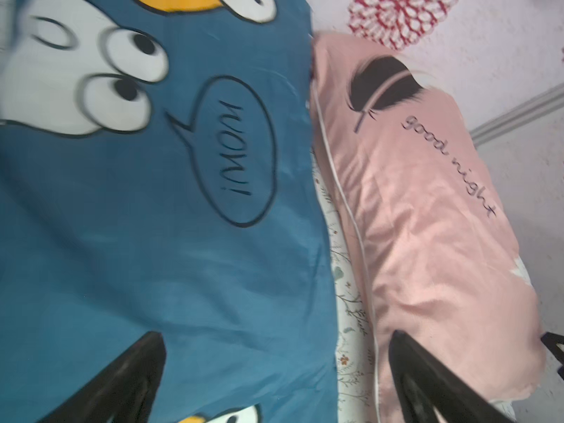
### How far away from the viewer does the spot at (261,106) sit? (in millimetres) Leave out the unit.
276

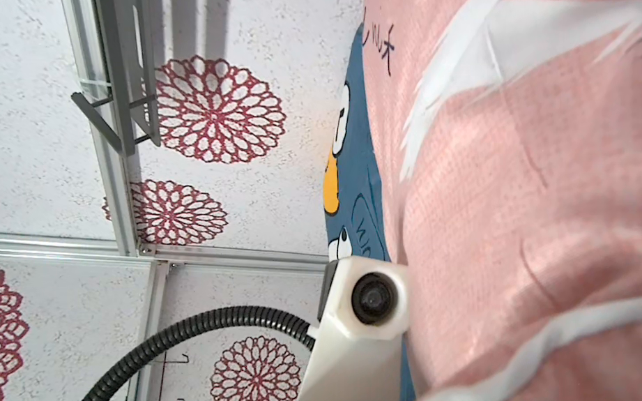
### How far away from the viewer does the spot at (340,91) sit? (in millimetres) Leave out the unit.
724

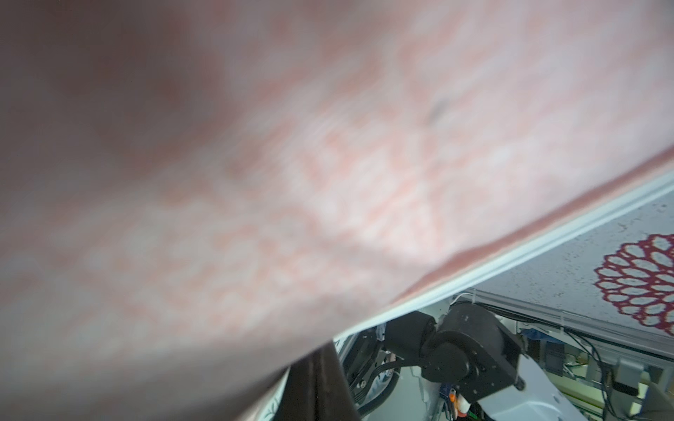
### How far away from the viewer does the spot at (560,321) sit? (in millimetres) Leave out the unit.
508

